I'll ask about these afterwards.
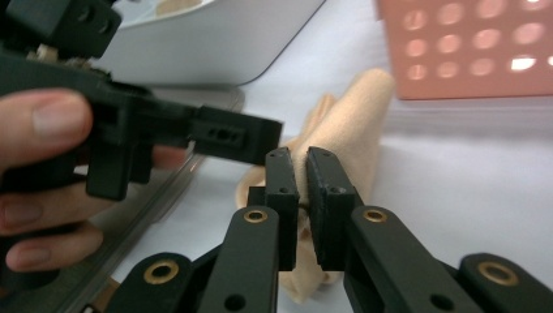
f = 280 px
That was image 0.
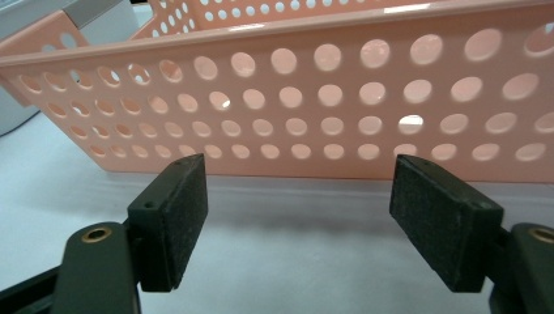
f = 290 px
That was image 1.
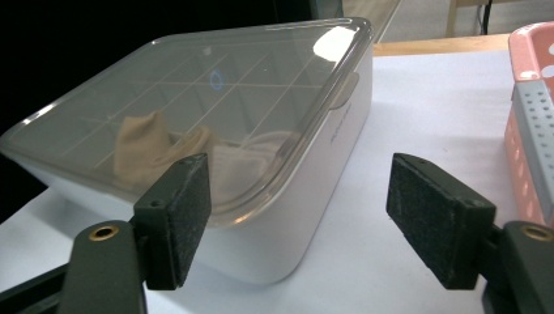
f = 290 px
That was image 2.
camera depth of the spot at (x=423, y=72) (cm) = 32.0
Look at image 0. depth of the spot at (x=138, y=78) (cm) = 35.1
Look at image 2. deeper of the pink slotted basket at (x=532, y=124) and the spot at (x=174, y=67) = spot at (x=174, y=67)
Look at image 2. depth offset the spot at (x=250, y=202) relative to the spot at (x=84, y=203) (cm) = -12.9
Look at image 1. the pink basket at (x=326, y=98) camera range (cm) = 10.6
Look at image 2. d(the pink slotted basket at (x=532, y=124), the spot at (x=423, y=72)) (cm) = 22.0
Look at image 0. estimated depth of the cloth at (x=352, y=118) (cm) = 9.9
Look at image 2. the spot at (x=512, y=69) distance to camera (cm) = 15.2
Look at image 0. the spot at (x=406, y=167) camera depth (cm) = 14.5
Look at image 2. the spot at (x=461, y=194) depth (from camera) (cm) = 7.1
